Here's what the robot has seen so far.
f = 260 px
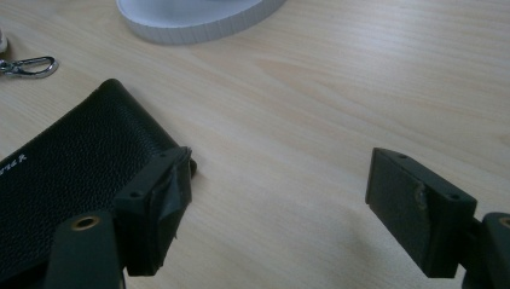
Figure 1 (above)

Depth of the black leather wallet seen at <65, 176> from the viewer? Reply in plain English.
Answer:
The camera's distance to the black leather wallet seen at <65, 176> comes out to 14.4 cm.
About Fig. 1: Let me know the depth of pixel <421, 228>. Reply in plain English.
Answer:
Seen from the camera, pixel <421, 228> lies at a depth of 7.1 cm.
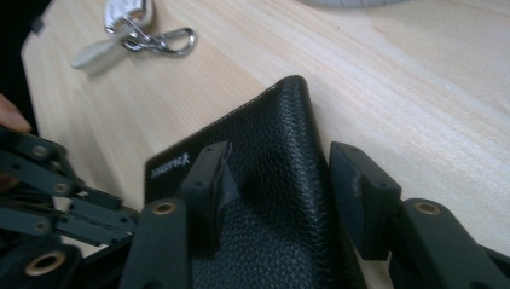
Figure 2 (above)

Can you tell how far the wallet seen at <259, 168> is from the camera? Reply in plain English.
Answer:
The wallet seen at <259, 168> has a depth from the camera of 12.0 cm.
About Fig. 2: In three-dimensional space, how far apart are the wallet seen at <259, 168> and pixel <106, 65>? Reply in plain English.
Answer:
In the real scene, the wallet seen at <259, 168> and pixel <106, 65> are separated by 20.7 cm, point to point.
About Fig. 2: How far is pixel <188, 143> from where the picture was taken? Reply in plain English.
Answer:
The distance from the camera to pixel <188, 143> is 14.3 cm.
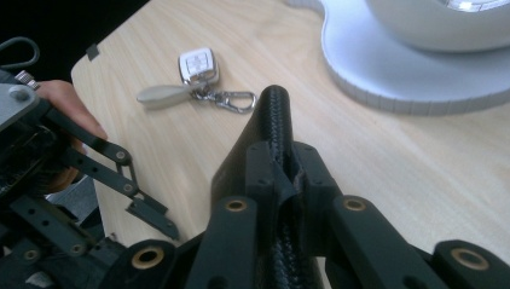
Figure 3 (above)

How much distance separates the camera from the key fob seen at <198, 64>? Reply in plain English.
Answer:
Along the camera's viewing axis, the key fob seen at <198, 64> is 27.0 cm out.
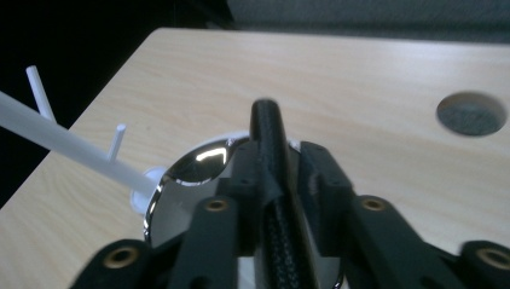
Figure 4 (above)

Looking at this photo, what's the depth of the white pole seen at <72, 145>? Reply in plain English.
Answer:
Relative to the camera, the white pole seen at <72, 145> sits at a depth of 22.3 cm.
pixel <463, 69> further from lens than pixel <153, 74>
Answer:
No.
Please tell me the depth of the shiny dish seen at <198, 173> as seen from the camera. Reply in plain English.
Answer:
The depth at the shiny dish seen at <198, 173> is 15.5 cm.
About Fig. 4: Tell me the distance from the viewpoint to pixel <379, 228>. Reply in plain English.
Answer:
Looking through the camera, pixel <379, 228> is about 6.3 cm away.
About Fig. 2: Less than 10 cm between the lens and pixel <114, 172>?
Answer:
No.
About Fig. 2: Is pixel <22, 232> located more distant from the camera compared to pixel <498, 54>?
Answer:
Yes.
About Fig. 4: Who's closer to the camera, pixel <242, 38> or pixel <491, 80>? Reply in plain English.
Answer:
Between pixel <491, 80> and pixel <242, 38>, the nearer to the camera turns out to be pixel <491, 80>.
